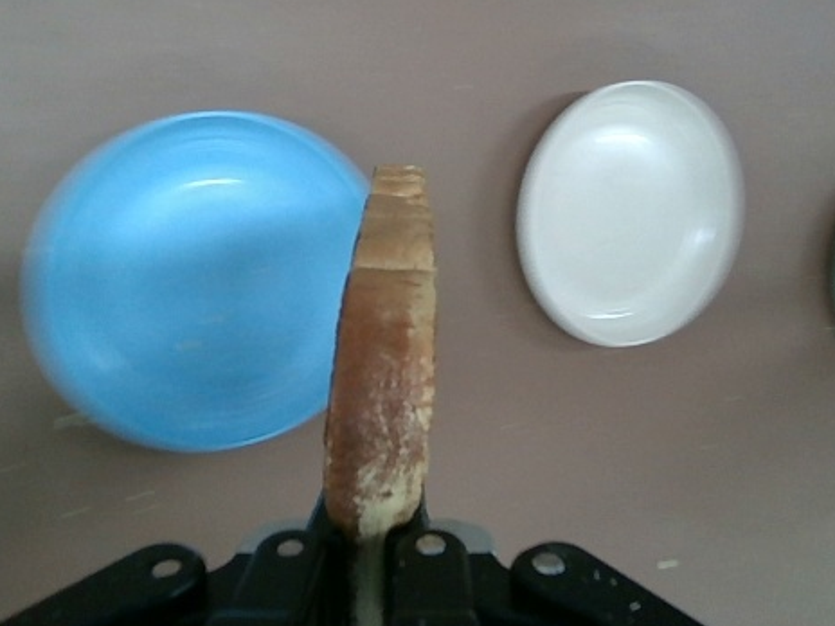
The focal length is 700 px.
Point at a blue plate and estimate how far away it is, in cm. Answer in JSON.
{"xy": [191, 249], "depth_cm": 41.2}
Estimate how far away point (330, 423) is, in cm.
11.4
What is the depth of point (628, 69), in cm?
53.8
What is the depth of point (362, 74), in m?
0.45
